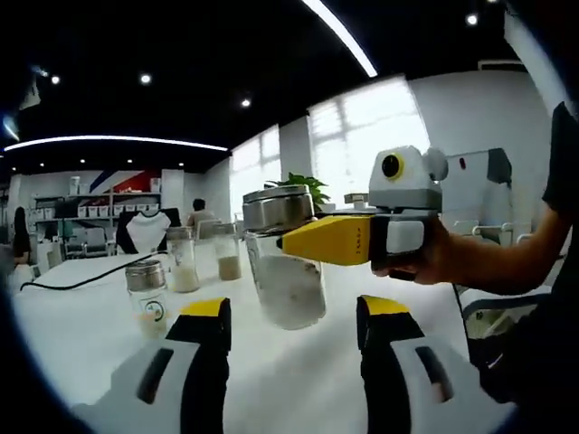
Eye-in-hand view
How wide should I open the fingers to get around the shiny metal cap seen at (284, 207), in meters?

0.023 meters

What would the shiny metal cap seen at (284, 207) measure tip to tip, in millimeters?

40 millimeters

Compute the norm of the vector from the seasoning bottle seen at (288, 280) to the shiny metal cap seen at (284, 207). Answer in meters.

0.040 meters

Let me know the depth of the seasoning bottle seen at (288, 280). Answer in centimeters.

10.1 centimeters

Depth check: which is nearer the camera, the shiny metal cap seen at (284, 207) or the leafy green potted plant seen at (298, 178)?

the shiny metal cap

